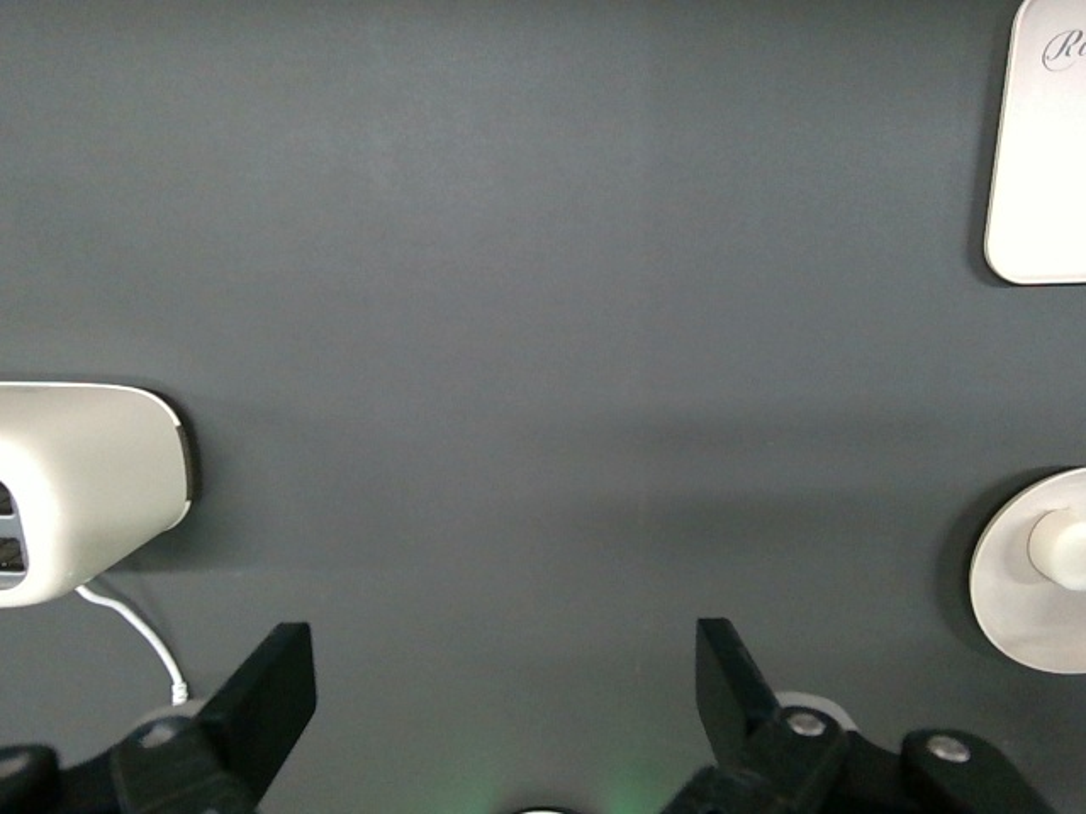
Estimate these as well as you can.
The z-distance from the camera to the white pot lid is 58.2 centimeters.
